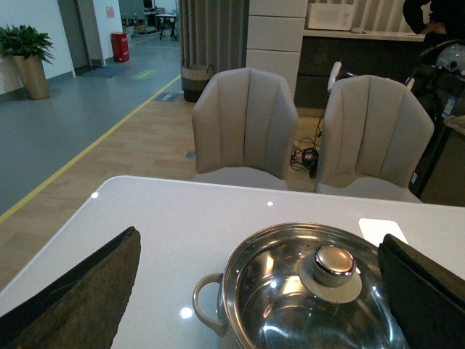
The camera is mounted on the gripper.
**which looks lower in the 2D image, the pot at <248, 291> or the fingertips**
The pot at <248, 291>.

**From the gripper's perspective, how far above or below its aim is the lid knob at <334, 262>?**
Down 16.2 centimetres.

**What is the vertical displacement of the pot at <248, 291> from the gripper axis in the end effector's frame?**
Down 26.6 centimetres.

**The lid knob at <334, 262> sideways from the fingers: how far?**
Right 10.1 centimetres.

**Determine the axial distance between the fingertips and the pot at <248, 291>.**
Roughly 19.1 centimetres.

